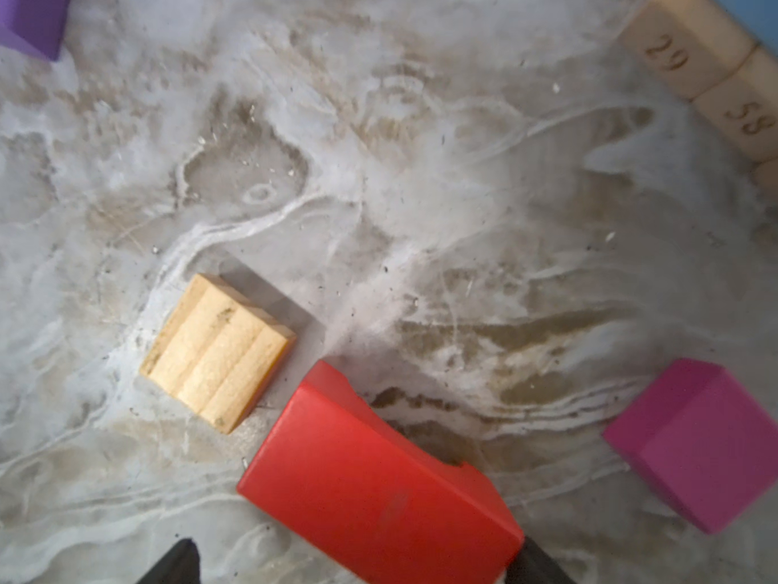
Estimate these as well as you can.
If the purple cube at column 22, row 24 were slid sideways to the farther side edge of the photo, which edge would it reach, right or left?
Right
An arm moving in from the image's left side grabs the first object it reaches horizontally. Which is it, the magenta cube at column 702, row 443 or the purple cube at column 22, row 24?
The purple cube
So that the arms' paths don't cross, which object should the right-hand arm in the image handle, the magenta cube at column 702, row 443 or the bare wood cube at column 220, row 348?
The magenta cube
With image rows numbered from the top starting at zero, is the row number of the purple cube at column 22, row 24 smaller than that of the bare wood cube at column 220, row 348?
Yes
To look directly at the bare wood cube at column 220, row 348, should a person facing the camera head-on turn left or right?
Right
